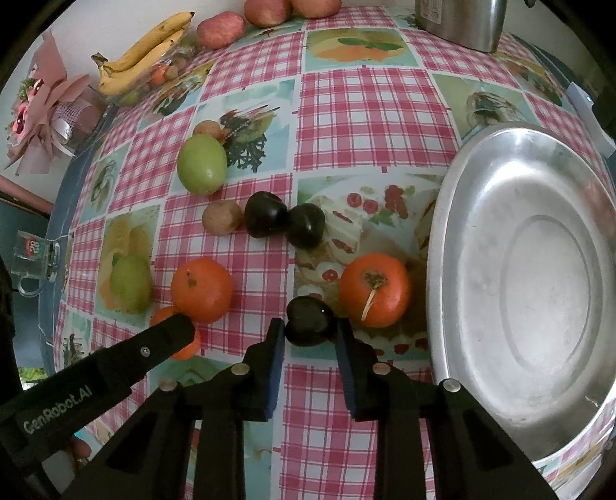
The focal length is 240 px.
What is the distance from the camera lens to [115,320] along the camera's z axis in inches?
6.90

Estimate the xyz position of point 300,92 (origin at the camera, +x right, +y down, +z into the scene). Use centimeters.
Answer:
(-0.6, -15.4, 17.0)

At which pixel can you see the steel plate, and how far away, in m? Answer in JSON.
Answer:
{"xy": [454, 215], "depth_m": 0.102}

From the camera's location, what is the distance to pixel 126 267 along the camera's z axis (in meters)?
0.145

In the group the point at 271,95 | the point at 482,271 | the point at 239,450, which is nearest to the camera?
the point at 239,450

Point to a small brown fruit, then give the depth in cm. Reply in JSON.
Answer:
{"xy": [222, 217], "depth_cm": 13.9}

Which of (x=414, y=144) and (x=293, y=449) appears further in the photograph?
(x=414, y=144)

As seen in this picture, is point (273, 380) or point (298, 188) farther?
point (298, 188)

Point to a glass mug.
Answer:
(34, 257)

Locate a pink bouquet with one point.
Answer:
(42,115)

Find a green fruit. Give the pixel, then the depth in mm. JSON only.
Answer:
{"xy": [201, 164], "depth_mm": 139}

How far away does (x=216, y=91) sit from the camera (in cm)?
20.0

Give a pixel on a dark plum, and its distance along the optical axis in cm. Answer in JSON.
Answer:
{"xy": [310, 321], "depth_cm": 11.4}

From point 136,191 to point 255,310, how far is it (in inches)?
7.81

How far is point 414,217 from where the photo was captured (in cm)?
12.9

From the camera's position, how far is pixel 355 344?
0.315 feet

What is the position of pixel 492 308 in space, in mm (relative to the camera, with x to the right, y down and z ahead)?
(110, 26, 107)

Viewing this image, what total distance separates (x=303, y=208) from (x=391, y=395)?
100mm

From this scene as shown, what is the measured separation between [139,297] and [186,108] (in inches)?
8.72

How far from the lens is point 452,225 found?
101 mm

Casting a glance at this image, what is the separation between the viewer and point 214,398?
6.1cm

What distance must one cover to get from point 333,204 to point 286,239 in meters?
0.037

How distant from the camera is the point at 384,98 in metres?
0.149
